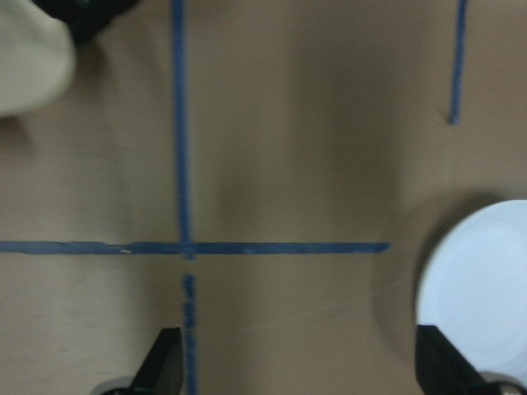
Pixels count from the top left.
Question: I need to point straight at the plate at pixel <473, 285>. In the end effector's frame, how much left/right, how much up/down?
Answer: The gripper should go 7.7 inches right and 2.2 inches down.

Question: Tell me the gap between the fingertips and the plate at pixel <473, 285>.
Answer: I'd put it at 11.8 inches.

